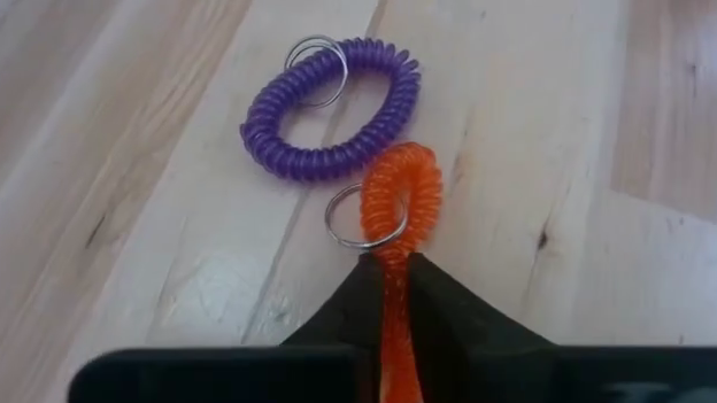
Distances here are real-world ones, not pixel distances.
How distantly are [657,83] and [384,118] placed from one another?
0.305 feet

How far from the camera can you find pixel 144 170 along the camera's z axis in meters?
0.105

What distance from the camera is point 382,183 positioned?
0.327 ft

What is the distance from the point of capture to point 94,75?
11.2 centimetres

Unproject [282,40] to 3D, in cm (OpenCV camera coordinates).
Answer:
(-2.4, -5.1, 11.8)

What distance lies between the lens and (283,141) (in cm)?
9.8

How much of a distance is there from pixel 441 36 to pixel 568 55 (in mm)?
42

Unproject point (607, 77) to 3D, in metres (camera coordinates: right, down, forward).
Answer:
(0.080, -0.040, 0.119)

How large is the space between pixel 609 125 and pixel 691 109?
0.094ft

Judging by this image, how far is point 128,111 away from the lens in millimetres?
109

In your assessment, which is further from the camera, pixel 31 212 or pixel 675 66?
pixel 675 66

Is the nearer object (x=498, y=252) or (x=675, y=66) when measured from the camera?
(x=498, y=252)

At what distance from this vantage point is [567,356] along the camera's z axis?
0.035 metres

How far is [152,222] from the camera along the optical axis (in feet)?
0.331

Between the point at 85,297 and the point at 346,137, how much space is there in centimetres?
8.0

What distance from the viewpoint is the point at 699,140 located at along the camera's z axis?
0.114 m

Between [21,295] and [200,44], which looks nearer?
[21,295]

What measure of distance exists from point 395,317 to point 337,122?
0.181 feet

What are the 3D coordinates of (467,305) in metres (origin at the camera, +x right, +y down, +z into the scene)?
(0.021, 0.020, 0.072)

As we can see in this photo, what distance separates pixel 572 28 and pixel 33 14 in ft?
0.568

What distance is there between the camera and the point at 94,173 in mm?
104
